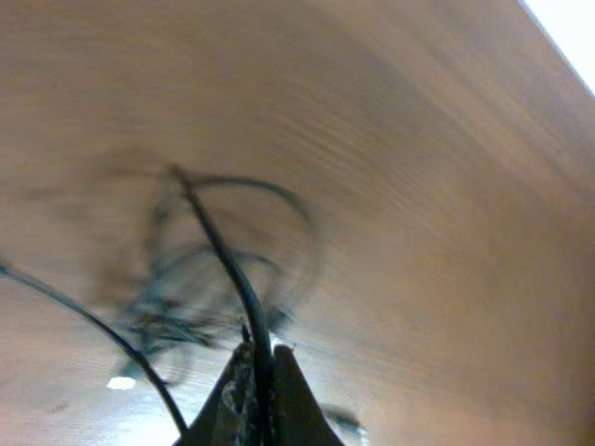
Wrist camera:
Depth estimate for the spot at (x=584, y=366), please.
[A] 60.7 inches
[B] 24.5 inches
[C] 38.6 inches
=> [B] 24.5 inches
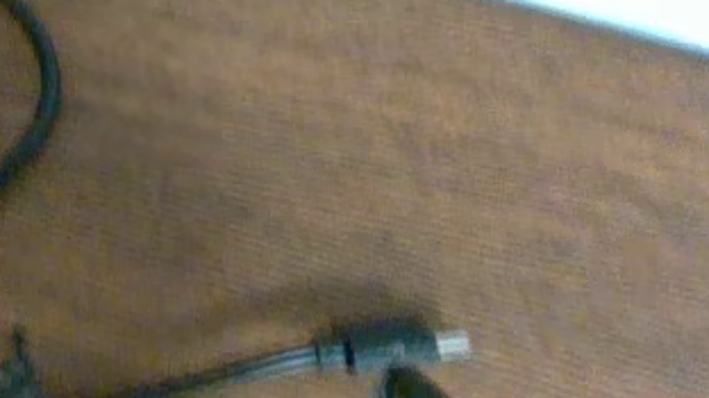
Depth estimate for the spot at (x=616, y=205), please.
[A] 6.2 inches
[B] 1.4 inches
[C] 13.2 inches
[D] 2.9 inches
=> [A] 6.2 inches
